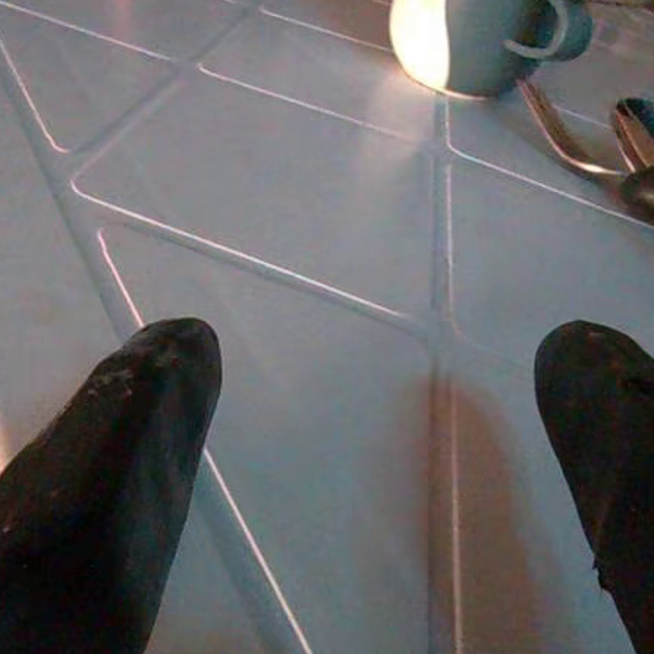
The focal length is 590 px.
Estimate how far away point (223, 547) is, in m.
0.093
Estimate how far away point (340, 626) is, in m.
0.089
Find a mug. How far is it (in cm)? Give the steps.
Location: (472, 31)
Edges: (390, 32), (590, 32)
Span in pixels = 590 - 390 = 200 px
Real span: about 8.6 cm
Distance = focal length * real span / span in pixels = 590 * 8.6 / 200 = 25.4 cm
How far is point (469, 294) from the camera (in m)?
0.160
